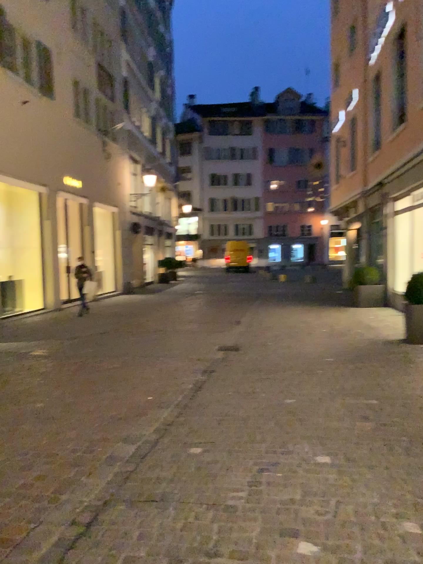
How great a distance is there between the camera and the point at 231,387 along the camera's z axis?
486cm

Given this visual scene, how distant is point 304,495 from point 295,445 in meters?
0.71

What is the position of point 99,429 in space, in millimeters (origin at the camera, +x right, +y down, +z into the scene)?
(-898, 1239, 3760)

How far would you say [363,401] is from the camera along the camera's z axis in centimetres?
414

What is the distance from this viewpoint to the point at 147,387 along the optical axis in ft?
16.2

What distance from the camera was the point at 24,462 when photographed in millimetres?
3164

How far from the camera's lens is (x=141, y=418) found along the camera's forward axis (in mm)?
4016

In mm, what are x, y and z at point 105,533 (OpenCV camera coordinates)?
(-524, 1287, 2334)

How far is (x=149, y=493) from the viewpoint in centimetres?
272

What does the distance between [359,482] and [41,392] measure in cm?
328

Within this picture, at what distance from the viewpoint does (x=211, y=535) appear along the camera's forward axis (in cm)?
226

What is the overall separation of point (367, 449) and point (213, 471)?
3.49 ft

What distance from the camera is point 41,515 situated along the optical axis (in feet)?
8.27

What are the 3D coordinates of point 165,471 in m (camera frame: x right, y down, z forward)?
(-0.29, 1.26, 3.01)

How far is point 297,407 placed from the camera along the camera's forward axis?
13.5 ft
